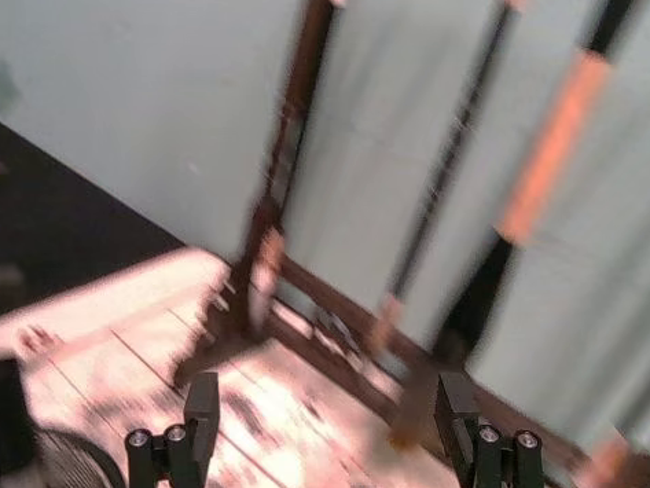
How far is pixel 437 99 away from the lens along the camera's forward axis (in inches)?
15.82

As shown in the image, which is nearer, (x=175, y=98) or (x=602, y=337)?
(x=602, y=337)

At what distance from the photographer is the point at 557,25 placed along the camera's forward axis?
342 mm

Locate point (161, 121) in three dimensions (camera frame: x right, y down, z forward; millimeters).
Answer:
(-173, -129, 559)

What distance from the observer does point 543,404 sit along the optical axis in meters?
0.413

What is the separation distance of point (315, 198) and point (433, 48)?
0.178 m

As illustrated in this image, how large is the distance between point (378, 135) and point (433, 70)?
0.232 ft

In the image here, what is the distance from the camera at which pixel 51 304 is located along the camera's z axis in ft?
1.534

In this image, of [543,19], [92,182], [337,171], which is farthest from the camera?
[92,182]

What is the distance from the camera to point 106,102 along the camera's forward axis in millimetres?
604

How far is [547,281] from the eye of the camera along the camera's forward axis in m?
0.383

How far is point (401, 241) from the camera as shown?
1.531ft

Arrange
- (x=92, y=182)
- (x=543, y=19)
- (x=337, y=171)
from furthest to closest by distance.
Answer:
1. (x=92, y=182)
2. (x=337, y=171)
3. (x=543, y=19)

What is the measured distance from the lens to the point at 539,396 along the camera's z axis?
1.350ft

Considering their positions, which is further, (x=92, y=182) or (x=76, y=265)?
(x=92, y=182)

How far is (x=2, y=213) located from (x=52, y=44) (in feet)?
0.755

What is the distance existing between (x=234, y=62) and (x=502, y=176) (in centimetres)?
25.3

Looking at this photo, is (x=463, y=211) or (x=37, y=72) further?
(x=37, y=72)

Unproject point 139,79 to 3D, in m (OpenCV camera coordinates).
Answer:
(-0.198, -0.176, 0.560)

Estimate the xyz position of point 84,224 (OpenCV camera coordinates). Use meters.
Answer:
(-0.256, -0.021, 0.564)

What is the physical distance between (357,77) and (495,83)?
11.0 centimetres

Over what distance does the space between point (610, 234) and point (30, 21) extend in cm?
68.4

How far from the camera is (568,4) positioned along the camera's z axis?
33.5 centimetres
